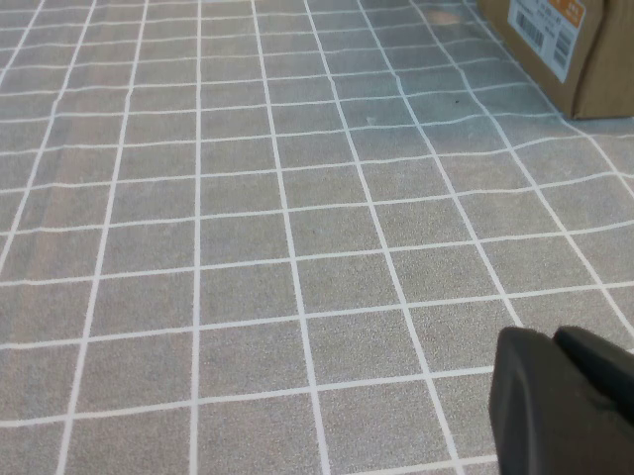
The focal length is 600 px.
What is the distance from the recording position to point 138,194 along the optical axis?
13.43 inches

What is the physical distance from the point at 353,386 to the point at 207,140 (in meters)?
0.203

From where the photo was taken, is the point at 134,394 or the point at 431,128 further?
the point at 431,128

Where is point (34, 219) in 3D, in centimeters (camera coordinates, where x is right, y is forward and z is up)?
(-15.0, 32.5, 1.7)

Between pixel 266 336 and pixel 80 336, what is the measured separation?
0.082 meters

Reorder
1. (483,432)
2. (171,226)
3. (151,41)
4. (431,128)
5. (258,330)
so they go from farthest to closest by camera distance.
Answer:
(151,41), (431,128), (171,226), (258,330), (483,432)

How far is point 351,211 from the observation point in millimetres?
331

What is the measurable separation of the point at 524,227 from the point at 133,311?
0.670 feet

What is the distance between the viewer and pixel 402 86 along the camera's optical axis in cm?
43.4

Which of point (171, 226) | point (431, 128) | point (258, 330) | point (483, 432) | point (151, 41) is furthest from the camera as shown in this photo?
point (151, 41)

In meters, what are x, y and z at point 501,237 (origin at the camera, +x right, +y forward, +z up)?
(0.098, 0.316, 0.007)

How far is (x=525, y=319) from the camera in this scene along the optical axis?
10.81 inches

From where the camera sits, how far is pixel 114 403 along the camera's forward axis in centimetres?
24.2

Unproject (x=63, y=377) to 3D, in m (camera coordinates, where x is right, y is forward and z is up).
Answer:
(-0.103, 0.251, -0.053)

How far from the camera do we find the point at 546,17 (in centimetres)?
40.8

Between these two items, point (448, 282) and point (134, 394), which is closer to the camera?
point (134, 394)

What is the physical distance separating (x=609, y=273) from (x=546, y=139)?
11.9cm

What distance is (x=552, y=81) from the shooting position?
40.9 cm

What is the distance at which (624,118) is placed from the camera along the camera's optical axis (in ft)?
1.304

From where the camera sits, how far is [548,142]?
0.380m

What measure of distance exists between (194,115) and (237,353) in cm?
20.4

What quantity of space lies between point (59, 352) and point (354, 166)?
0.192 metres

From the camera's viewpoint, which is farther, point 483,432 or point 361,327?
point 361,327
